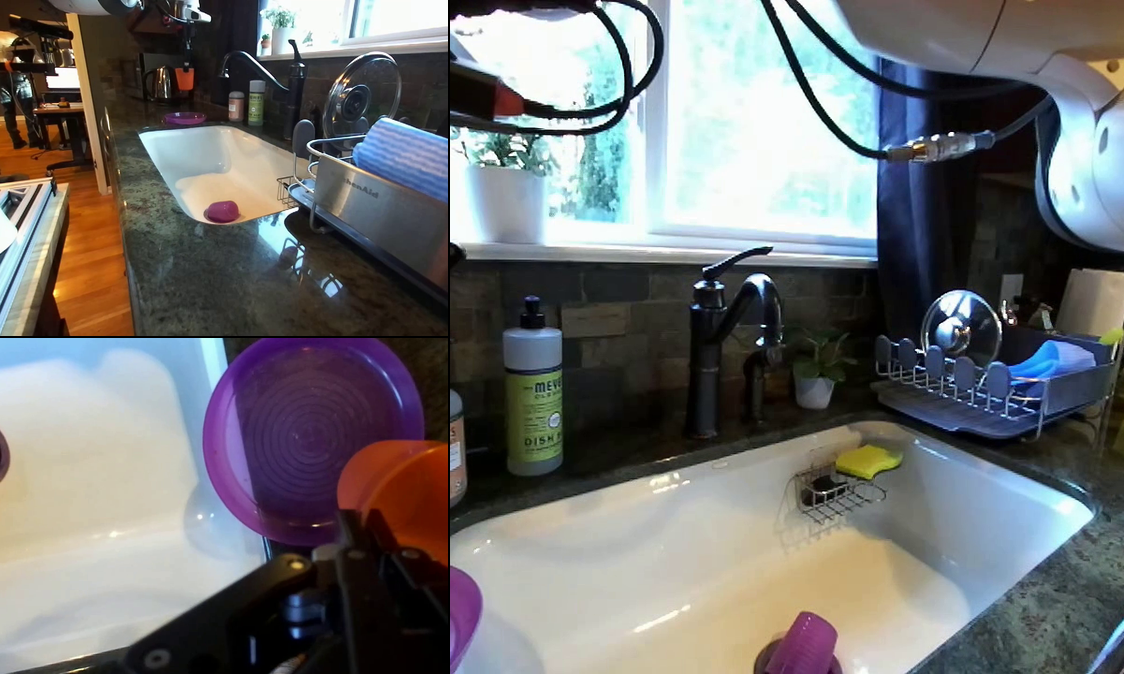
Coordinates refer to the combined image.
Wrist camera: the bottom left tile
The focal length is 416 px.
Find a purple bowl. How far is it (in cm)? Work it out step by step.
Position in the image: (307, 433)
Endpoints: (228, 508), (380, 342)
Size in the image = √((380 − 228)² + (508 − 342)²) = 225 px
Real size ≈ 18.5 cm
Depth = focal length × real size / size in the image = 416 × 18.5 / 225 = 34.2 cm
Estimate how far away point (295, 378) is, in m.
0.349
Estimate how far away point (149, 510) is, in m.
0.586
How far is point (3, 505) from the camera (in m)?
0.569
